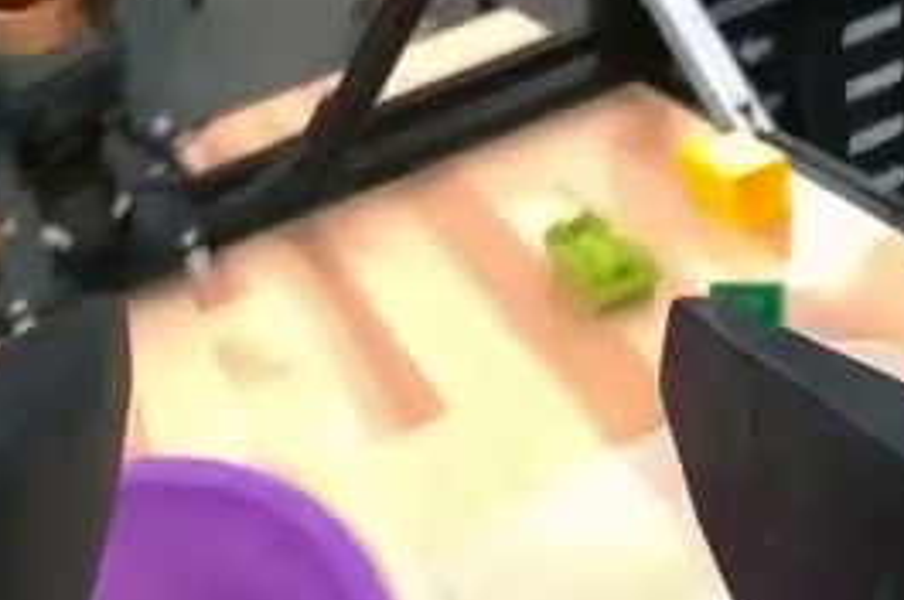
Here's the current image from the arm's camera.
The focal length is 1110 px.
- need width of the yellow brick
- about 5 cm
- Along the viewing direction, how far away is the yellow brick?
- about 55 cm
